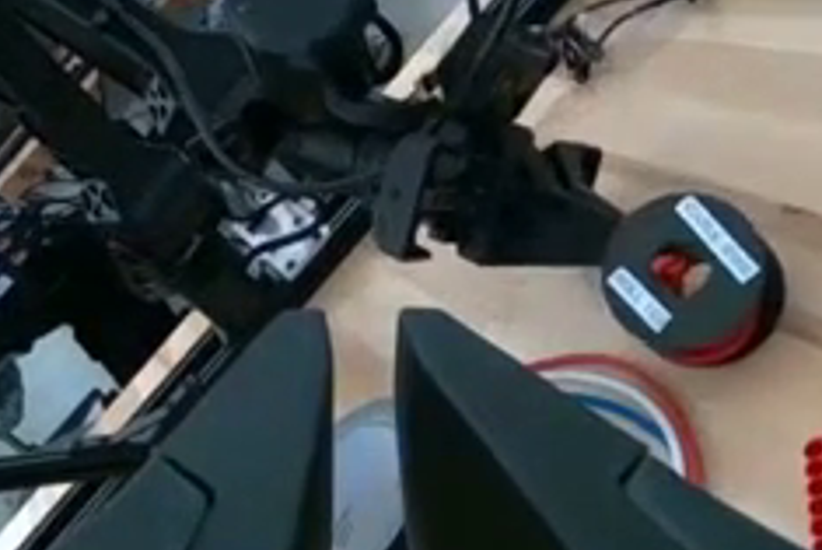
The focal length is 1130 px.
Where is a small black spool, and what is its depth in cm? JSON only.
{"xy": [701, 317], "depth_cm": 47.5}
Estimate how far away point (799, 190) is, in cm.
51.8
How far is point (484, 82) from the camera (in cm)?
57.0
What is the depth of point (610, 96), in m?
0.71
